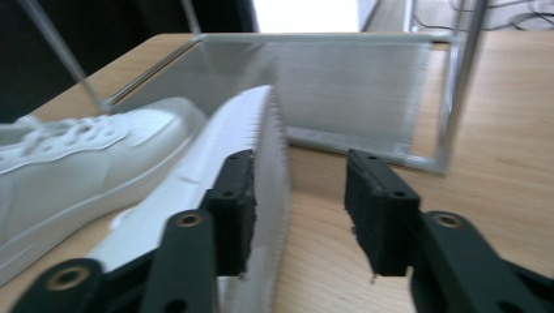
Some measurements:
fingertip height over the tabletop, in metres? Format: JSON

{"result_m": 0.124}

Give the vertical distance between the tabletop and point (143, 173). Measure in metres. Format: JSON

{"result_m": 0.029}

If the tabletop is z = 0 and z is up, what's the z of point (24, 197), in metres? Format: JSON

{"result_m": 0.064}

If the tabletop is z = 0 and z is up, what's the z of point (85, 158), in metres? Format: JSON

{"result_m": 0.066}

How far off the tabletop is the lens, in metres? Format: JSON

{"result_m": 0.208}

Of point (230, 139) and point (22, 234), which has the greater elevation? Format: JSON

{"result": "point (230, 139)"}

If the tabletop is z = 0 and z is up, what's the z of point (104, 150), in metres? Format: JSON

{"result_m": 0.064}

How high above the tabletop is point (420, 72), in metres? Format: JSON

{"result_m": 0.000}

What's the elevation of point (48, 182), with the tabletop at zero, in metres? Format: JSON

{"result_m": 0.065}

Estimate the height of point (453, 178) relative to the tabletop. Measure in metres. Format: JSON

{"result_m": 0.000}

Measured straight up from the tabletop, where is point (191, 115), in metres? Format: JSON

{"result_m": 0.045}

